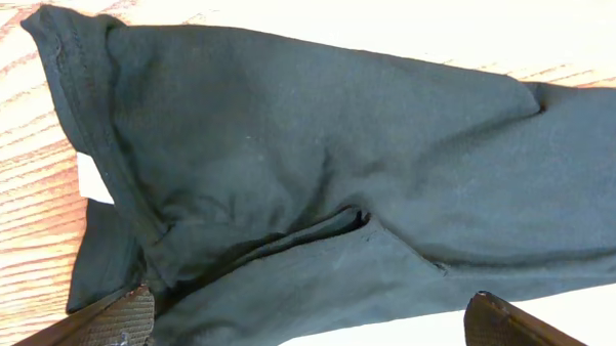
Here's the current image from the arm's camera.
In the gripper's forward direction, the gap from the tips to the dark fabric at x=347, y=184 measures 12 centimeters.
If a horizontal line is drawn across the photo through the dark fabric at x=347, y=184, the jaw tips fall below it.
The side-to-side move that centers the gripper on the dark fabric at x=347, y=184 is 2 centimeters to the right.
